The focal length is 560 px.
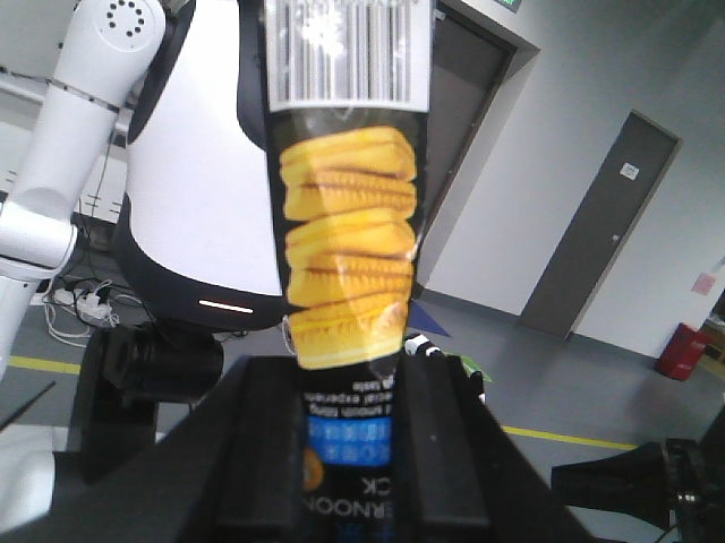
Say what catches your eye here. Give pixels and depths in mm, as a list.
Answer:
- black packet [346,226]: 85 mm

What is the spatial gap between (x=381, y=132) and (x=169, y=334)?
31.80 inches

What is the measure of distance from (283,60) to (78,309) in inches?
94.91

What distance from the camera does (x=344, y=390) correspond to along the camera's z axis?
92 mm

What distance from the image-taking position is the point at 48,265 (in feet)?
2.337

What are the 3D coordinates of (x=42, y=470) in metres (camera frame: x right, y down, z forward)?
(-0.473, 0.346, 0.867)

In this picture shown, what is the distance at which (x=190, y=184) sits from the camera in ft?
2.269

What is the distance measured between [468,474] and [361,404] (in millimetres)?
21

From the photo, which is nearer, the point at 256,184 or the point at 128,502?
the point at 128,502

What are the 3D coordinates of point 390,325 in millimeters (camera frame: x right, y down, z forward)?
(7, 13, 89)

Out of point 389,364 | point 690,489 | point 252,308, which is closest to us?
point 389,364

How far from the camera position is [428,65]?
88 mm

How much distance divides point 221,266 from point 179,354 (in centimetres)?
19.7

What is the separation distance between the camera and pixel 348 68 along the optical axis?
0.082 m

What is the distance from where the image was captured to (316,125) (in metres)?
0.083

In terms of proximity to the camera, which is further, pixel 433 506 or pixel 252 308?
pixel 252 308

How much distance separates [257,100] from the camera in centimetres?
68.2

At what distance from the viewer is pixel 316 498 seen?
9.5cm
